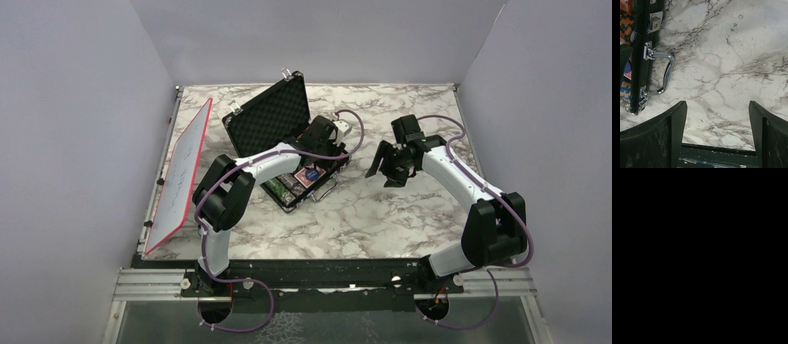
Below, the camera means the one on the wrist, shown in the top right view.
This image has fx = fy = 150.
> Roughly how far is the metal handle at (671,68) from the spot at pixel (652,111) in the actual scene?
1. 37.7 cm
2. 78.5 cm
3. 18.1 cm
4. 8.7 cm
3.
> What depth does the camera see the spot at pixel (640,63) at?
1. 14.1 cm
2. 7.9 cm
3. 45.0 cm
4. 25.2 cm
4.
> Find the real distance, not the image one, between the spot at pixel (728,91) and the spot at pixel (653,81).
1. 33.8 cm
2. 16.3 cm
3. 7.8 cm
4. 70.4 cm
2.
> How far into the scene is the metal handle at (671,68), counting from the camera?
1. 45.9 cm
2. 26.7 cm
2.
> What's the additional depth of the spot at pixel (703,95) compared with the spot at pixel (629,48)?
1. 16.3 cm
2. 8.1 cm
2.
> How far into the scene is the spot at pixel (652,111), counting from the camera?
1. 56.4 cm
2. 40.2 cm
2.
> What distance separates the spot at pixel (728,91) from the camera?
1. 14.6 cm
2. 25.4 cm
2.
